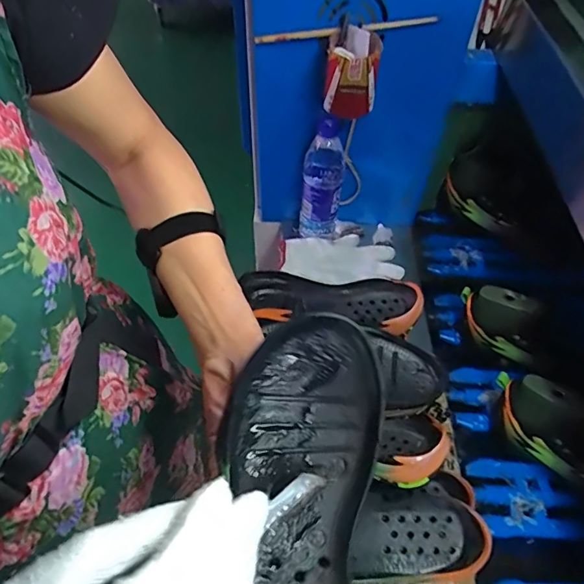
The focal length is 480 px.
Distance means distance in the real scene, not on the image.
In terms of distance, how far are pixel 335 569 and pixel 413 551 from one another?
237 millimetres

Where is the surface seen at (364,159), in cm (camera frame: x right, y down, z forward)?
(12.2, -22.2, 80.2)

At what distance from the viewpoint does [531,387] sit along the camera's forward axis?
0.584 metres

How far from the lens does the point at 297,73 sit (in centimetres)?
63.3

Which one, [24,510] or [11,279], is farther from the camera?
[24,510]

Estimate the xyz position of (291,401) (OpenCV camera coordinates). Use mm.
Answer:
(0, 70, 302)

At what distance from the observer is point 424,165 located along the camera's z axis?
0.767 metres

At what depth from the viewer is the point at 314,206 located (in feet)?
2.519

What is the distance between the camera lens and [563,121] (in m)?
0.490

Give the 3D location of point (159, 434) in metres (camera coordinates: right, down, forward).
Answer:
(-0.132, 0.141, 0.473)

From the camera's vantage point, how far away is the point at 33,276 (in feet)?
0.753

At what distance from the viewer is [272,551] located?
0.970 ft

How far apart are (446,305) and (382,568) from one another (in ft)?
1.465

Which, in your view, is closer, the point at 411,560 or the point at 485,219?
the point at 411,560

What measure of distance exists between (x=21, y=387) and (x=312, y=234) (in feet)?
2.035

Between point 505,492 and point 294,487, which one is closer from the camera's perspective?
point 294,487

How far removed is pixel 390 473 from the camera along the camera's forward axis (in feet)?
1.705

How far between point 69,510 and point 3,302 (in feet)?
0.661

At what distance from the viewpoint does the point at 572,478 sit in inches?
23.08

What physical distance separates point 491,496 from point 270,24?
72.4 centimetres

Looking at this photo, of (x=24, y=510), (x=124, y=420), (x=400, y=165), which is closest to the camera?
(x=24, y=510)

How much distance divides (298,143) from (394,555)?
0.558 m

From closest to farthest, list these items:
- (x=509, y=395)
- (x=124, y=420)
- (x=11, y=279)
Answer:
1. (x=11, y=279)
2. (x=124, y=420)
3. (x=509, y=395)
